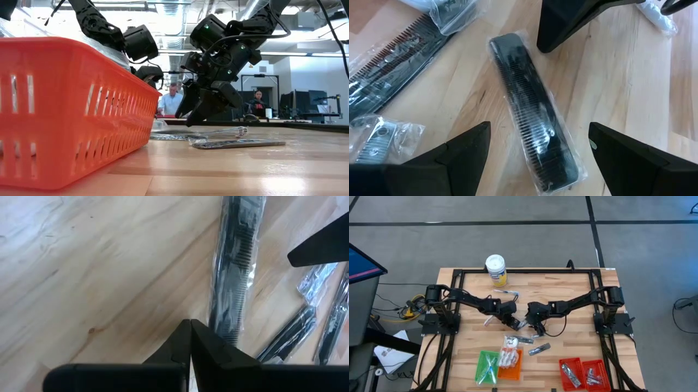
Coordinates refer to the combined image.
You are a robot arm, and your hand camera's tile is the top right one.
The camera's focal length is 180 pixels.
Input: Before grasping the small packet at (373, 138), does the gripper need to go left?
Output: yes
